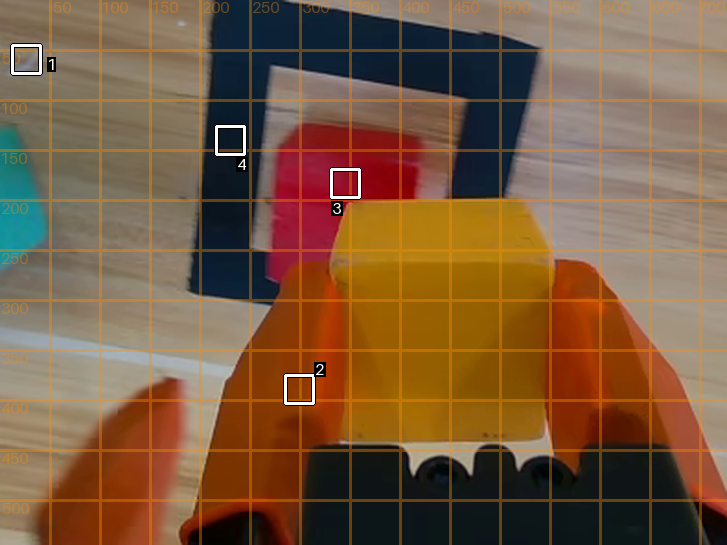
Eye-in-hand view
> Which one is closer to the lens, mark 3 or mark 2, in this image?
Mark 2.
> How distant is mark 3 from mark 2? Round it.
Approximately 0.11 m.
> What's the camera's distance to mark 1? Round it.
Approximately 0.23 m.
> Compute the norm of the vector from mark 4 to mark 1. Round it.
Approximately 0.07 m.
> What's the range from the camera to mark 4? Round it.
Approximately 0.24 m.
